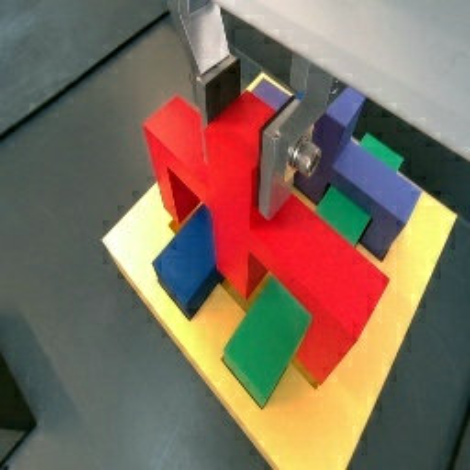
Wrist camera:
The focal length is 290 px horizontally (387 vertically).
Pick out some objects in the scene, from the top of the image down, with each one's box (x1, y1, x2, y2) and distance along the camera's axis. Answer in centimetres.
1. purple block: [252, 79, 290, 110]; 26.4 cm
2. blue block: [294, 88, 365, 204]; 21.2 cm
3. green block: [360, 134, 404, 171]; 25.3 cm
4. purple block: [330, 141, 420, 259]; 22.1 cm
5. green block: [316, 185, 371, 246]; 23.1 cm
6. yellow board: [103, 185, 455, 470]; 19.7 cm
7. blue block: [152, 206, 222, 319]; 21.3 cm
8. green block: [224, 277, 312, 408]; 19.3 cm

